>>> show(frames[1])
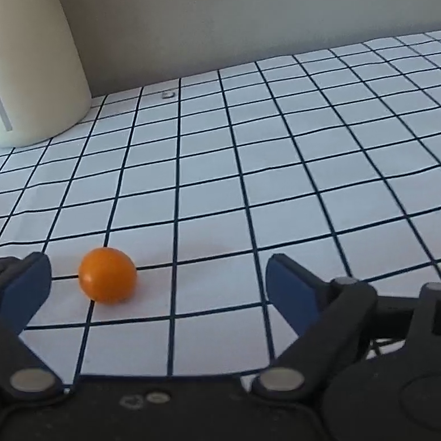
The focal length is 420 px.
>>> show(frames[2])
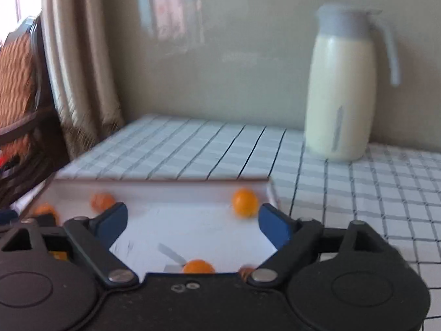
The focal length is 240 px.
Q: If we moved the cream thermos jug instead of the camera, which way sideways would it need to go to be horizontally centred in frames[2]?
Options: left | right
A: left
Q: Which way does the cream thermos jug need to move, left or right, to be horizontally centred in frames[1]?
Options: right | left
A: right
